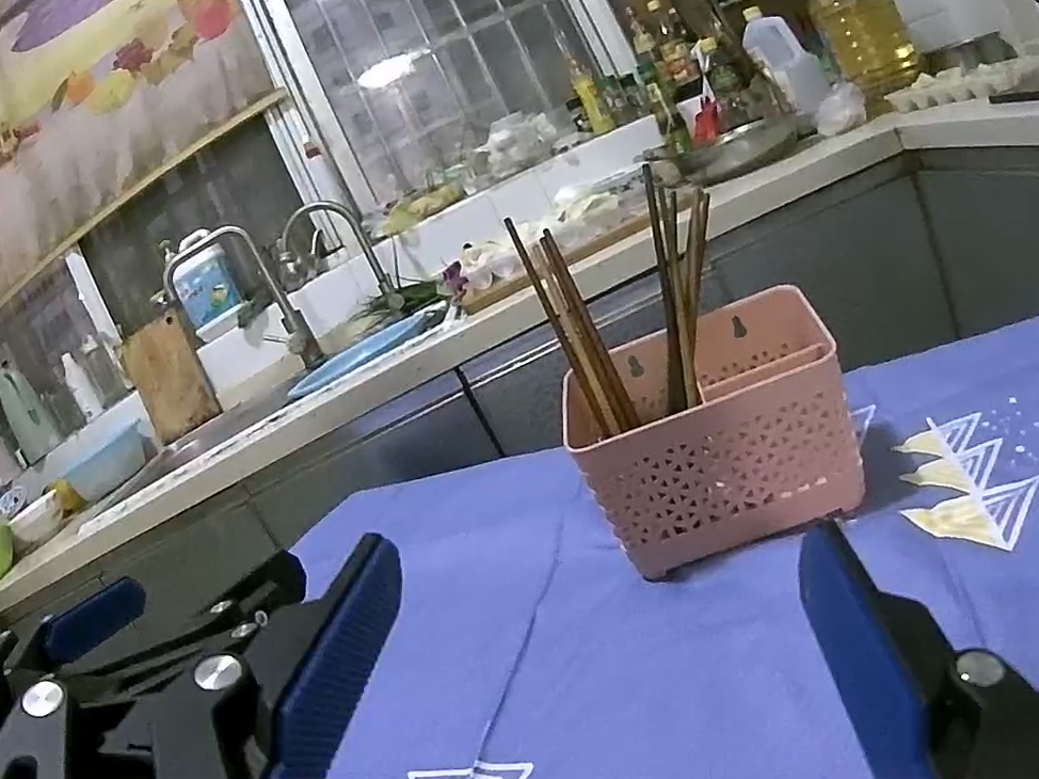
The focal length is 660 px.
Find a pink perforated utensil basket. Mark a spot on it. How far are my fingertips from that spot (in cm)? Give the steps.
Where the fingertips would meet: at (605, 555), depth ~ 12.9 cm
Pink perforated utensil basket: at (739, 469), depth ~ 37.0 cm
Ahead = object depth - fingertip depth = 37.0 - 12.9 = 24.1 cm
Right of the fingertips ~ 7.9 cm
Down from the fingertips ~ 1.8 cm
Distance = sqrt(ahead**2 + right**2 + down**2) = sqrt(24.1**2 + 7.9**2 + 1.8**2) = 25.4 cm
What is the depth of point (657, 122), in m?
1.347
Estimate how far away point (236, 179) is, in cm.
131.9
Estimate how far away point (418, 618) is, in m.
0.467
